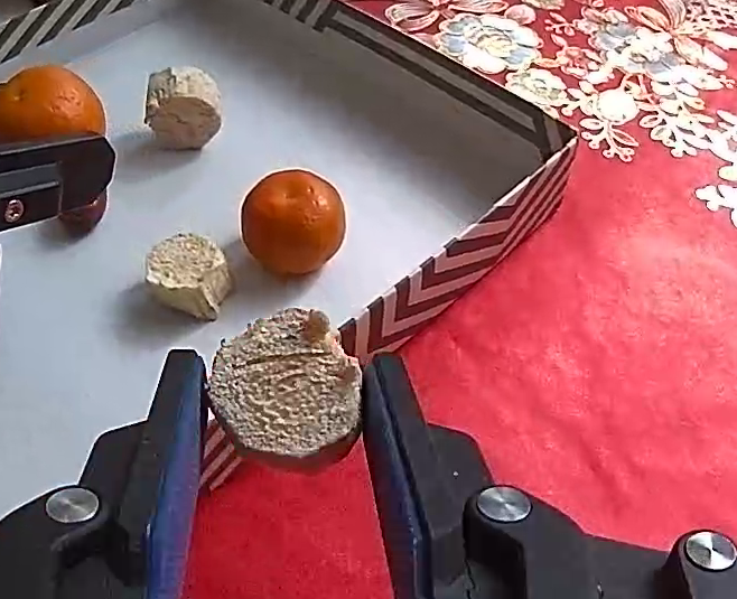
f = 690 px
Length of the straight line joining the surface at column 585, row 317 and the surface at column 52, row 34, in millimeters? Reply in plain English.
As the crow flies, the surface at column 585, row 317 to the surface at column 52, row 34 is 264 millimeters.
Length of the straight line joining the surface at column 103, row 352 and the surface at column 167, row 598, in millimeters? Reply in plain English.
As the crow flies, the surface at column 103, row 352 to the surface at column 167, row 598 is 147 millimeters.
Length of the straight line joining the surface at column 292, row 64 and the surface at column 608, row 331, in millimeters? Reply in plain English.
As the crow flies, the surface at column 292, row 64 to the surface at column 608, row 331 is 179 millimeters.
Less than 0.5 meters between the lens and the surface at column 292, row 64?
yes
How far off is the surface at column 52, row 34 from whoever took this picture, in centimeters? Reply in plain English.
The surface at column 52, row 34 has a depth from the camera of 28.4 centimeters.
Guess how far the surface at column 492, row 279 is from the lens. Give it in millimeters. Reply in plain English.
Relative to the camera, the surface at column 492, row 279 sits at a depth of 234 millimeters.
